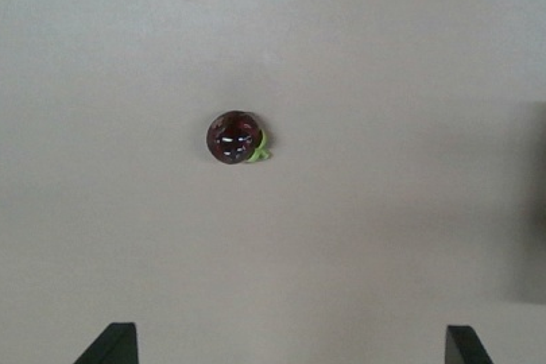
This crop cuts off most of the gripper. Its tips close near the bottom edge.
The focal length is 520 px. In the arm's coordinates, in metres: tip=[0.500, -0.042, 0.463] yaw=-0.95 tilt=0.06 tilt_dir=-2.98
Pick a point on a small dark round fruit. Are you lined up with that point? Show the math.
Small dark round fruit: pixel (236, 139)
Where the gripper would land: (326, 150)
Offset right in the picture ≈ -0.097 m
Offset up in the picture ≈ 0.021 m
Picture right, in the arm's axes = (cos(yaw), sin(yaw)) = (cos(-0.95), sin(-0.95)) = (0.582, -0.813)
Picture up, in the arm's axes = (-sin(yaw), cos(yaw)) = (0.813, 0.582)
Move = offset right * picture right + offset up * picture up = -0.097 * (0.582, -0.813) + 0.021 * (0.813, 0.582) = (-0.039, 0.091) m
Goal = tip + move = (0.500, -0.042) + (-0.039, 0.091) = (0.461, 0.049) m
Length of the move = sqrt((-0.039)^2 + 0.091^2) = 0.099 m
Lined up (within 0.02 m)? 0.099 >= 0.02, so no
